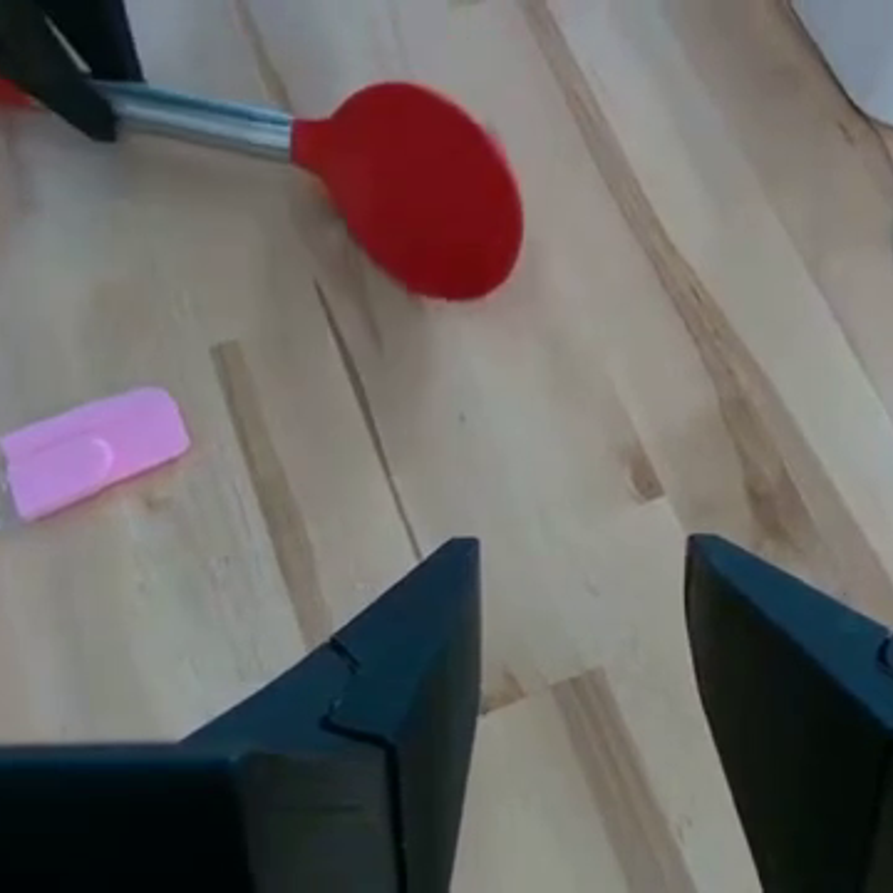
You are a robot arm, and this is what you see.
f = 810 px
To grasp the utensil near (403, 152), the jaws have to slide left.
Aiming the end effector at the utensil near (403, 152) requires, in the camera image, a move up.
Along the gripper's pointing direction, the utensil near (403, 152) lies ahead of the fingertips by 19.6 centimeters.
